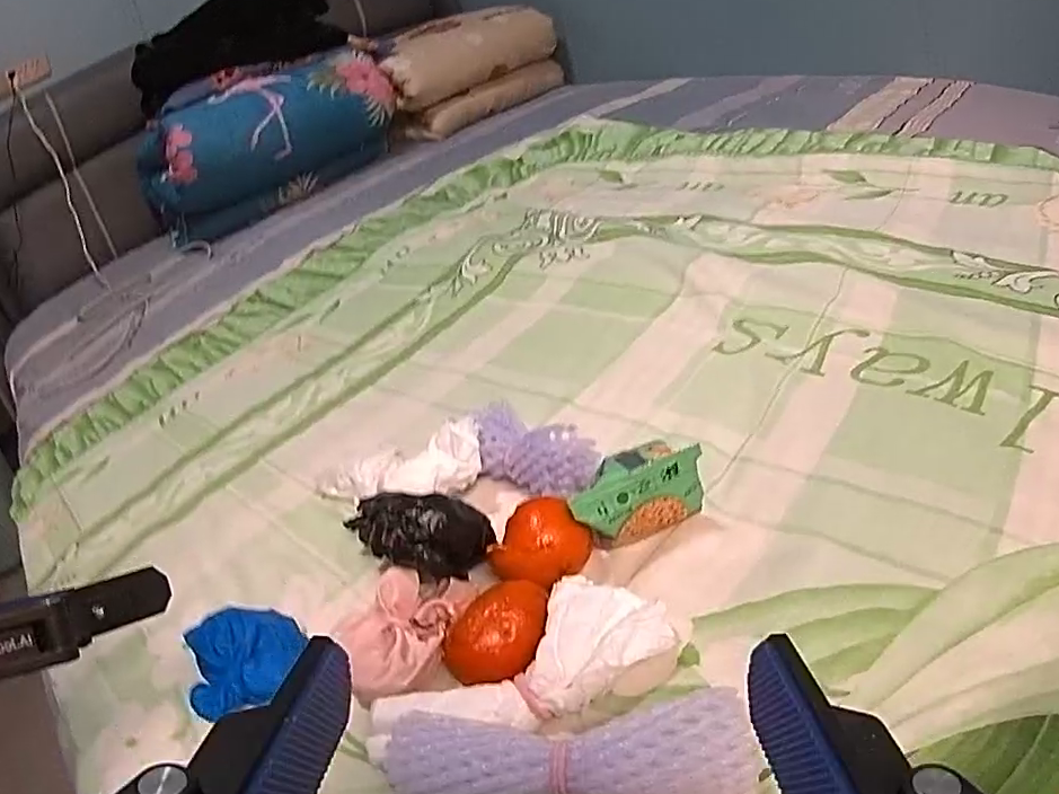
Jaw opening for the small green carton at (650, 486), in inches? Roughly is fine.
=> 2 in
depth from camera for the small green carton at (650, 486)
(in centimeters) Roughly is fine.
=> 37 cm
